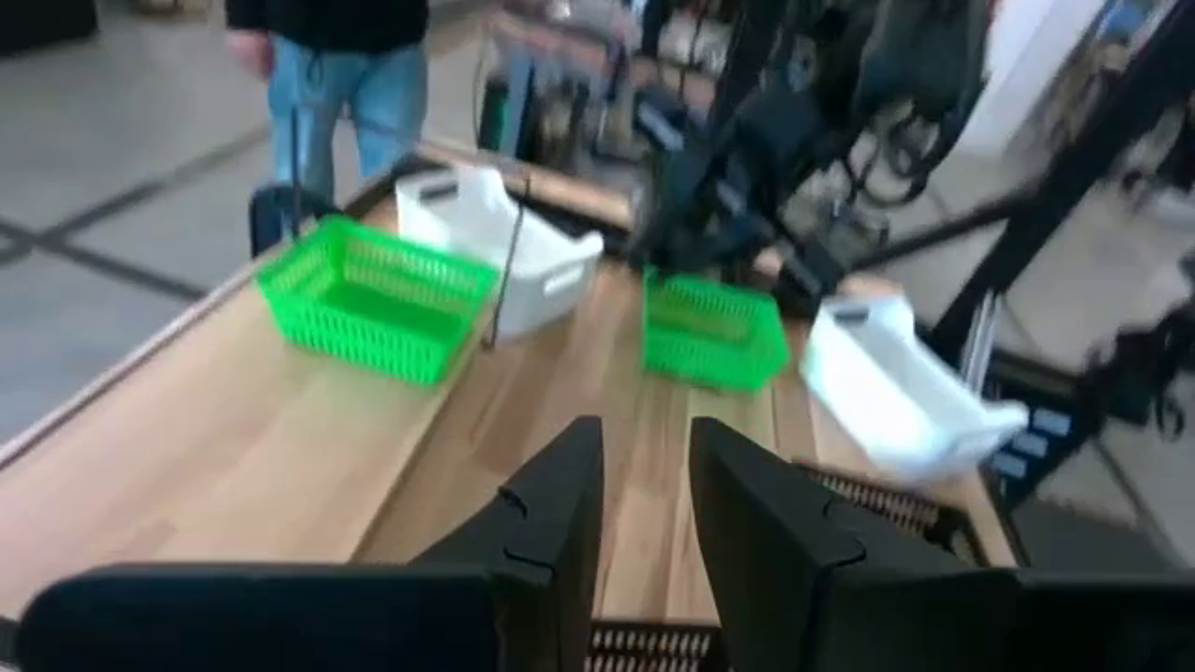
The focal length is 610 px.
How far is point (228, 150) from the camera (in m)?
2.435
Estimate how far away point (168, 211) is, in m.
2.021
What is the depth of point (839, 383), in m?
0.630
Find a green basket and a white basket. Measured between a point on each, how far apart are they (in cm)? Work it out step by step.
Green basket: at (376, 299), depth ≈ 54.7 cm
White basket: at (923, 426), depth ≈ 54.7 cm
Gap across the image ≈ 51.0 cm
Depth gap = 54.7 − 54.7 = 0.0 cm
Distance = √(gap across the image² + depth gap²) = √(51.0² + 0.0²) = 51.0 cm
